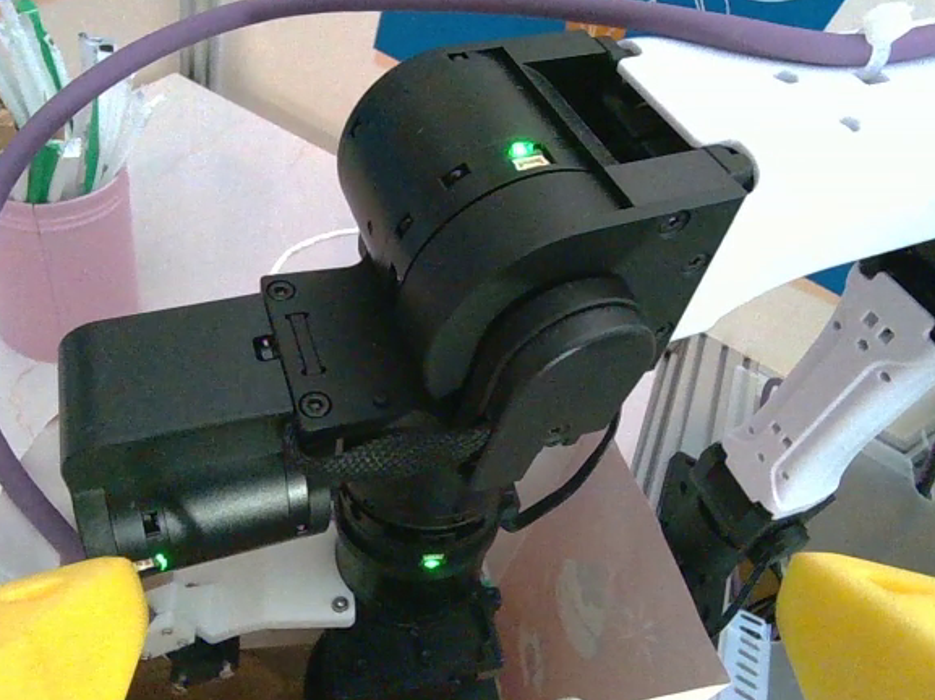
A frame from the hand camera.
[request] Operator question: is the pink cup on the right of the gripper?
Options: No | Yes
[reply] No
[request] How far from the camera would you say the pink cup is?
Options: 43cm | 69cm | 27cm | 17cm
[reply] 43cm
